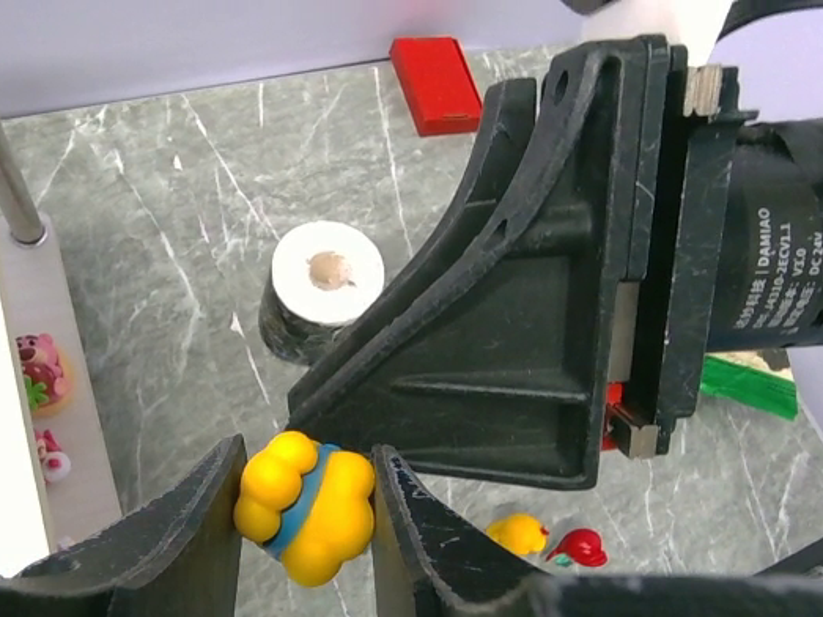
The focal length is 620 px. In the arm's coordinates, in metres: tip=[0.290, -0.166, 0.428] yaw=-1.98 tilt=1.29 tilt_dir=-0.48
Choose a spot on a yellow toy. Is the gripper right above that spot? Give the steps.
Yellow toy: at (304, 510)
Going straight down, the gripper lands at: (311, 454)
Gap right in the picture ≈ -0.005 m
Gap up in the picture ≈ -0.017 m
Picture right, in the arm's axes = (cos(yaw), sin(yaw)) = (cos(-1.98), sin(-1.98)) = (-0.398, -0.917)
Picture up, in the arm's axes = (-sin(yaw), cos(yaw)) = (0.917, -0.398)
Move = gap right × picture right + gap up × picture up = -0.005 × (-0.398, -0.917) + (-0.017) × (0.917, -0.398) = (-0.014, 0.011) m
Goal = tip + move = (0.290, -0.166) + (-0.014, 0.011) = (0.276, -0.155) m
Length of the move = √((-0.014)² + 0.011²) = 0.018 m
Lined up (within 0.02 m)? 0.018 < 0.02, so yes
